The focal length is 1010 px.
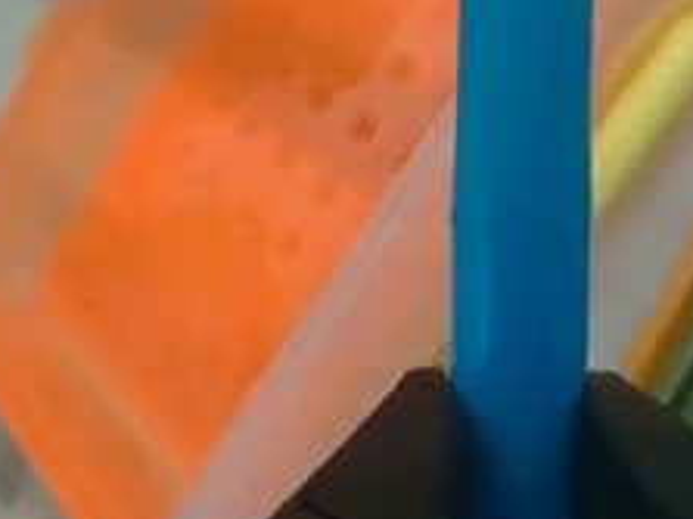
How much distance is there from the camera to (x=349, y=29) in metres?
0.26

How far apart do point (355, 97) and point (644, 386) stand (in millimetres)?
106

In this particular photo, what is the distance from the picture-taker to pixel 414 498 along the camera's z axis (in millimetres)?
76

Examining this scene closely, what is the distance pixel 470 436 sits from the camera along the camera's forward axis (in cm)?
9.7

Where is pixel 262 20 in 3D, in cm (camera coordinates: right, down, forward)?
(-2.3, -6.5, 27.9)

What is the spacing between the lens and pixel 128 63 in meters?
0.30

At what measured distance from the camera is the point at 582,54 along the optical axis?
0.09m

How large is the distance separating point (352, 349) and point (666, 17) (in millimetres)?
92

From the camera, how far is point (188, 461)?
0.26m

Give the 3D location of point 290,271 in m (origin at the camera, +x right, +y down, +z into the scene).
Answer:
(-0.013, 0.003, 0.251)

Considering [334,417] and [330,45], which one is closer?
[334,417]

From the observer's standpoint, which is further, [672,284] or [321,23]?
[321,23]

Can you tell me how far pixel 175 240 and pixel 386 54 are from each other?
0.08 meters

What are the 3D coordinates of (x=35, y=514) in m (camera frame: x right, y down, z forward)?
(-0.086, 0.071, 0.289)

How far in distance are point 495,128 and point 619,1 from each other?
12.7 centimetres

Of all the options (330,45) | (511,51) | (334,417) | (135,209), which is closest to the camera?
(511,51)

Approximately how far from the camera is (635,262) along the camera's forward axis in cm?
20.0

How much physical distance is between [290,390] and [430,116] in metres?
0.07

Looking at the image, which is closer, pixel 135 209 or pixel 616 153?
pixel 616 153

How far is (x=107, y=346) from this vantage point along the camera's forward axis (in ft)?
0.93

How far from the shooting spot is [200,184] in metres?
0.28

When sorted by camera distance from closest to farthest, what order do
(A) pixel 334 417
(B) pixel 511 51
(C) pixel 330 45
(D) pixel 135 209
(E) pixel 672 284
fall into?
(B) pixel 511 51 → (E) pixel 672 284 → (A) pixel 334 417 → (C) pixel 330 45 → (D) pixel 135 209

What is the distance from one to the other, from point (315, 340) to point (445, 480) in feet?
0.40
